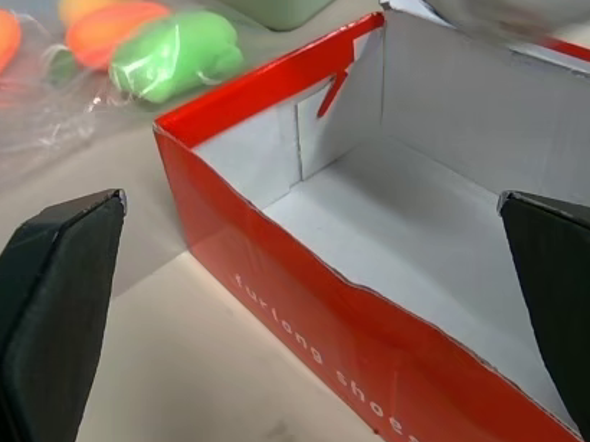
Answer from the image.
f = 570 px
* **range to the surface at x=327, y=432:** 22.1 cm
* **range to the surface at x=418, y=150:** 33.7 cm
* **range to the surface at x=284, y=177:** 31.0 cm
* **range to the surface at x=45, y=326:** 6.6 cm
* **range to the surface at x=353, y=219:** 30.1 cm
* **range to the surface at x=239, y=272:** 24.3 cm
